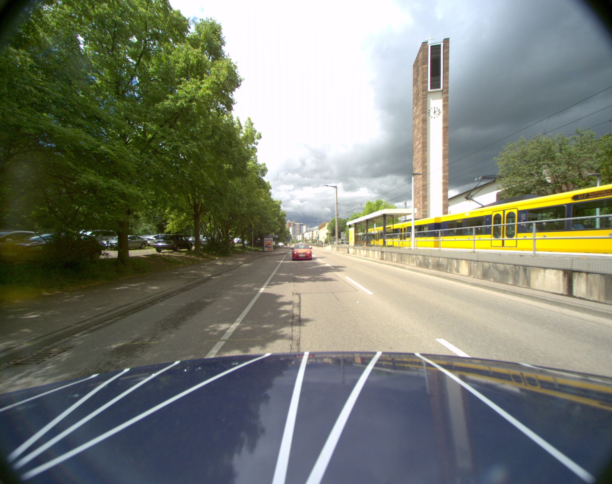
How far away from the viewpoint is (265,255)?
1059 inches

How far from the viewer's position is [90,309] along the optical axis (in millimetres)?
5423

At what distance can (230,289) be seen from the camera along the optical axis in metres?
8.14

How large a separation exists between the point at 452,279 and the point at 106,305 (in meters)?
10.9

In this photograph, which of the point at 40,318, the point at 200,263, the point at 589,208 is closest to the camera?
the point at 40,318

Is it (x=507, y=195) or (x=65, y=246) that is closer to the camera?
(x=65, y=246)

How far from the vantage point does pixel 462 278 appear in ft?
25.1

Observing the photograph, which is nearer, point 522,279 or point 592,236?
point 522,279

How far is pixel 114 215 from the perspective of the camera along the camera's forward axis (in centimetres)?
611

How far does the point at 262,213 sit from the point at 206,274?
9351 millimetres

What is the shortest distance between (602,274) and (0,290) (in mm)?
14146

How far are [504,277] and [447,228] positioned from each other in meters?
11.4

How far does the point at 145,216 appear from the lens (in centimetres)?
772

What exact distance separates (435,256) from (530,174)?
16.9 meters

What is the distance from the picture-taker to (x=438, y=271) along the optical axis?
904 centimetres

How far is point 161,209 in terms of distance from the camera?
8.44 meters

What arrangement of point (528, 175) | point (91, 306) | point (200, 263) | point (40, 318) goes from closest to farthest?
point (40, 318) < point (91, 306) < point (200, 263) < point (528, 175)

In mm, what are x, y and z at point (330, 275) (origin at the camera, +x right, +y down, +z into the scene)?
(1129, 1499, 10518)

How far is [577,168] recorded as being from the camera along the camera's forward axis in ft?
49.6

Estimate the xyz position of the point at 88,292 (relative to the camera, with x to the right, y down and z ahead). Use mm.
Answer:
(-7066, 1558, 6956)

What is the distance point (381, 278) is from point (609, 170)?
1812 centimetres

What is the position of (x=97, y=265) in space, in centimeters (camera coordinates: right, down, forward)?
(-863, 85, 886)

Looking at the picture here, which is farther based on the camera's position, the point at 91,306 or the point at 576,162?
the point at 576,162
